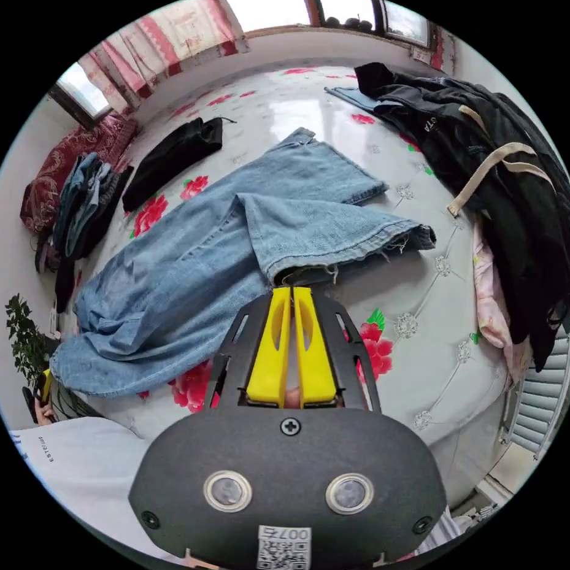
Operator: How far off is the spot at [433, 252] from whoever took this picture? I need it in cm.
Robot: ~20.7 centimeters
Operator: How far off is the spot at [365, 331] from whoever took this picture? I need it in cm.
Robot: ~20.3 centimeters
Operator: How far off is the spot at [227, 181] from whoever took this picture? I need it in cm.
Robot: ~29.9 centimeters
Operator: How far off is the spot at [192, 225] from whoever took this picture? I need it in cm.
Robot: ~29.3 centimeters
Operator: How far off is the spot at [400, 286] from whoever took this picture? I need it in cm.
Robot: ~20.7 centimeters
